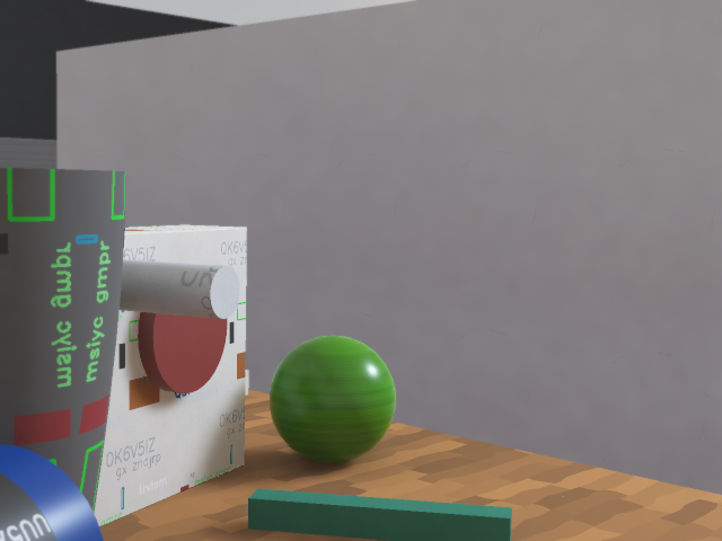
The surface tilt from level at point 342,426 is 77°.
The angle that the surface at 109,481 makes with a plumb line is 0°.
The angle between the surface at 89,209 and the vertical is 2°.
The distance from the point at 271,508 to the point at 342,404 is 72 mm.
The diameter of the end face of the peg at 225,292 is 17 mm.
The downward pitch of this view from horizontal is 5°.
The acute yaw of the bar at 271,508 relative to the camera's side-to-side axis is 11°.
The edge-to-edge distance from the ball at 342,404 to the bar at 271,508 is 56 mm.
